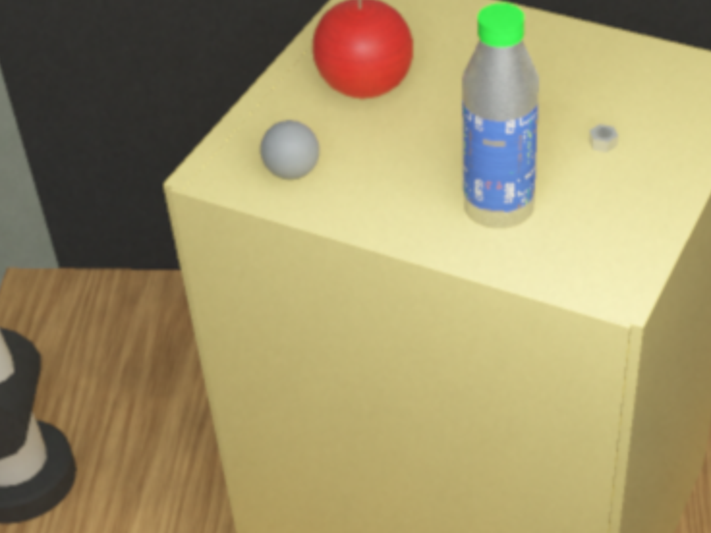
distant one of the bottle located at (499, 122), the spot at pixel (393, 84) = the spot at pixel (393, 84)
line length the bottle located at (499, 122) to the ball located at (290, 149) = 16.3 centimeters
closer to viewer the spot at pixel (31, 528) vs the ball located at (290, 149) = the ball located at (290, 149)
